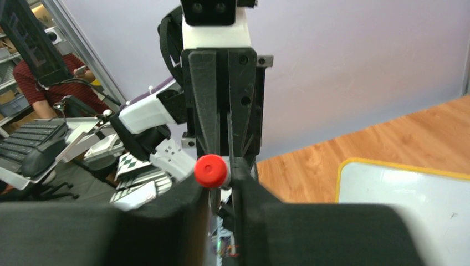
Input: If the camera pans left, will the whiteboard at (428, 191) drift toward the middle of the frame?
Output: No
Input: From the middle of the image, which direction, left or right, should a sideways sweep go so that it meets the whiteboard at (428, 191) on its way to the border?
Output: Right
